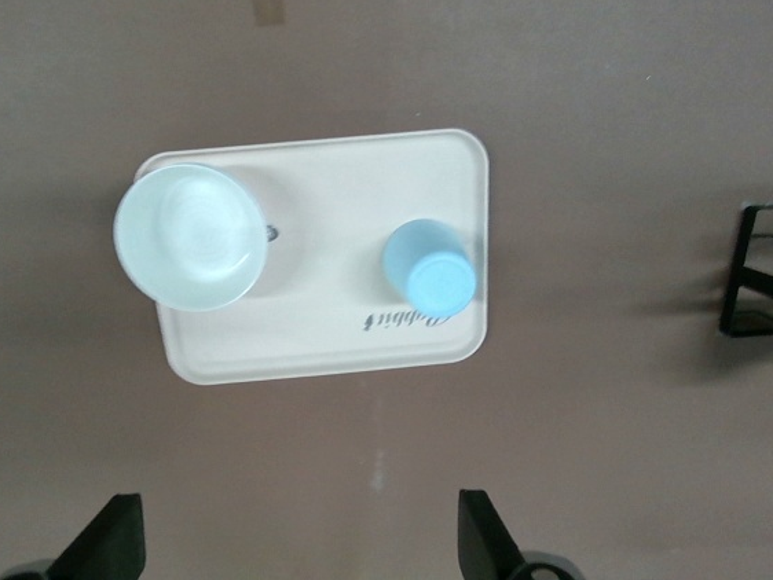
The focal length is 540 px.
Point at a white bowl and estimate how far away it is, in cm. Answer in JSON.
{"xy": [189, 237], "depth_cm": 46.1}
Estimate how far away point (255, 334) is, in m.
0.513
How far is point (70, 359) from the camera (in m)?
0.512
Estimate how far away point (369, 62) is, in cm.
43.7
